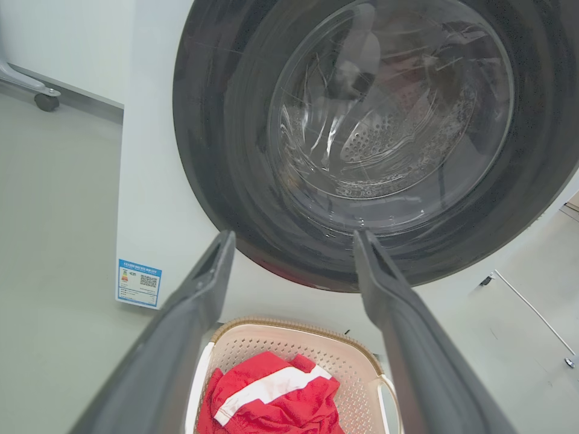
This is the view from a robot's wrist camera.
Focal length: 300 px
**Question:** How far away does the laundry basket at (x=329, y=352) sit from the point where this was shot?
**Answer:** 0.506 m

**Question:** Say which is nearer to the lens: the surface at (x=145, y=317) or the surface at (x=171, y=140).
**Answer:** The surface at (x=171, y=140)

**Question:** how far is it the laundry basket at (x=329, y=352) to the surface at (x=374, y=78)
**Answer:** 0.432 m

